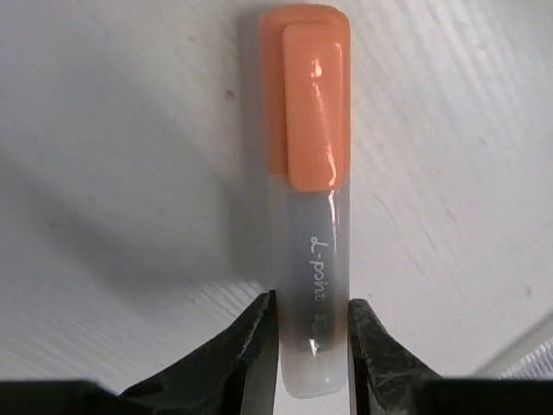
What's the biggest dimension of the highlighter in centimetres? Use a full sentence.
Tip to tip, the highlighter measures about 11.5cm.
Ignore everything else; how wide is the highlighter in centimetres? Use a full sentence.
The estimated width of the highlighter is 2.3cm.
